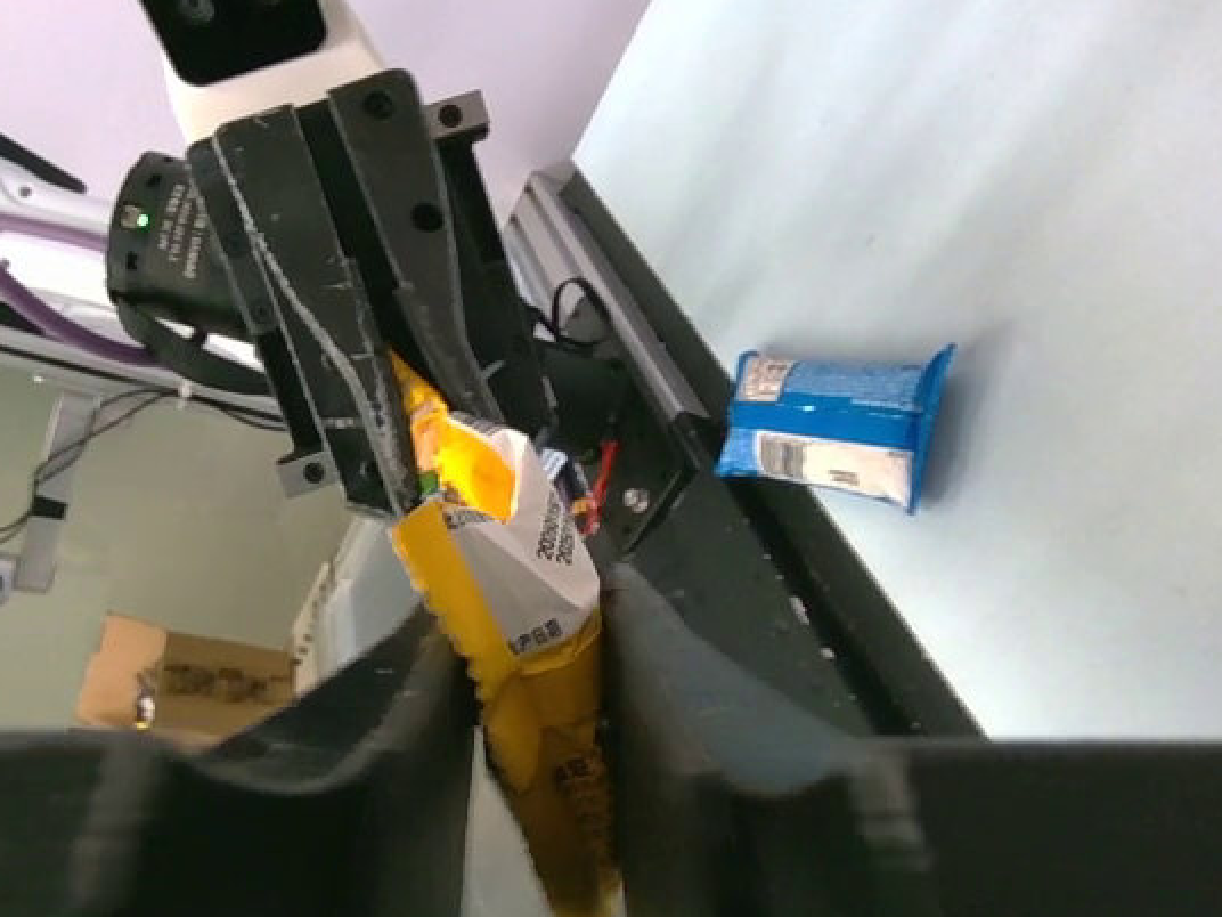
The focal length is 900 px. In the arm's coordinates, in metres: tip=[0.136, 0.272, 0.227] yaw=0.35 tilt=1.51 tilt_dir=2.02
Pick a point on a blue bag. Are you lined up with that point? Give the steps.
Blue bag: at (835, 425)
Spot straight below the gripper: (1204, 751)
Gap right in the image ≈ -0.078 m
Gap up in the image ≈ 0.149 m
Image right, in the arm's axes = (cos(yaw), sin(yaw)) = (cos(0.35), sin(0.35)) = (0.939, 0.343)
Image up, in the arm's axes = (-sin(yaw), cos(yaw)) = (-0.343, 0.939)
Move = gap right × image right + gap up × image up = -0.078 × (0.939, 0.343) + 0.149 × (-0.343, 0.939) = (-0.124, 0.113) m
Goal = tip + move = (0.136, 0.272) + (-0.124, 0.113) = (0.012, 0.385) m
Length of the move = √((-0.124)² + 0.113²) = 0.168 m
Lined up (within 0.02 m)? 0.168 ≥ 0.02, so no
